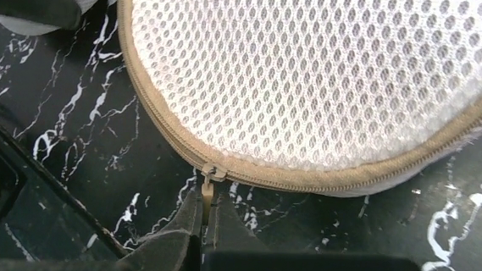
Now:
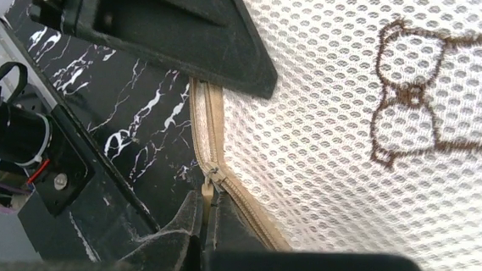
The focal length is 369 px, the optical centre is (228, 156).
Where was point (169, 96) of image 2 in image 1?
[91, 89]
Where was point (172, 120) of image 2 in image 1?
[97, 112]
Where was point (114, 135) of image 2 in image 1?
[41, 137]
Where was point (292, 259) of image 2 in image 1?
on the gripper
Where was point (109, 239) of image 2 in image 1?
[49, 243]
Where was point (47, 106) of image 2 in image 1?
out of view
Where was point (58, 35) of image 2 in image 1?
out of view
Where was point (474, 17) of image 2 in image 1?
out of view
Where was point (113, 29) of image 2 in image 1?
moved
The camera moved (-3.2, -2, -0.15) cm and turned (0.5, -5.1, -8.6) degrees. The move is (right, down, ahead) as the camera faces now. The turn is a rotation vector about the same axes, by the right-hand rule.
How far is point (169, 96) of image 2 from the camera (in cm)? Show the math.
Match in image 1: (91, 89)
Lens distortion: small
With the camera's turn undone = (91, 89) rotated by (-0.5, 5.1, 8.6) degrees = (138, 77)
Disparity in x = 138 − 169 = -31 px
Pixels from centre = 138 − 228 = -90 px
Depth = (focal length × move right − pixels from centre × move ahead) / disparity = (369 × (-3.2) − (-90) × (-0.15)) / (-31) = (-1180.8 − 13.5) / (-31) = -1194.3 / (-31) = 38.5 cm
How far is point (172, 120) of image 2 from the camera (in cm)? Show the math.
Match in image 1: (97, 112)
Lens distortion: small
With the camera's turn undone = (97, 112) rotated by (-0.5, 5.1, 8.6) degrees = (140, 100)
Disparity in x = 140 − 172 = -32 px
Pixels from centre = 140 − 228 = -88 px
Depth = (focal length × move right − pixels from centre × move ahead) / disparity = (369 × (-3.2) − (-88) × (-0.15)) / (-32) = (-1180.8 − 13.2) / (-32) = -1194 / (-32) = 37.3 cm
